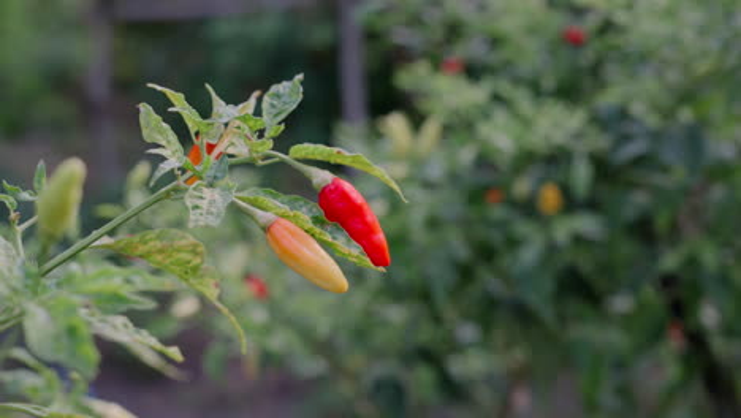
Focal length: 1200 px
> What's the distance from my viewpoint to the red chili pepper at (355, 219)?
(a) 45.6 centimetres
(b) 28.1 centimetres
(a) 45.6 centimetres
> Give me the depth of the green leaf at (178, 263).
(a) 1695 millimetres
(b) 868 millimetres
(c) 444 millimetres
(c) 444 millimetres
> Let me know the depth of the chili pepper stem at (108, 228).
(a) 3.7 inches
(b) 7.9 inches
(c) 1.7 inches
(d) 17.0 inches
(d) 17.0 inches
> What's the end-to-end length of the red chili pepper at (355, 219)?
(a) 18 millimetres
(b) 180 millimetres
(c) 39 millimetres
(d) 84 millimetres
(c) 39 millimetres
